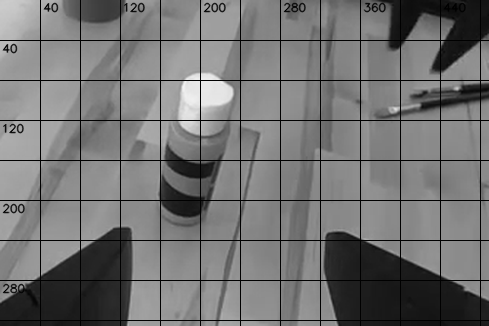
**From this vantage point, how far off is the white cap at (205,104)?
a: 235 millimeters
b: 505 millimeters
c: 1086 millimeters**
a

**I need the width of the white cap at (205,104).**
24 millimeters

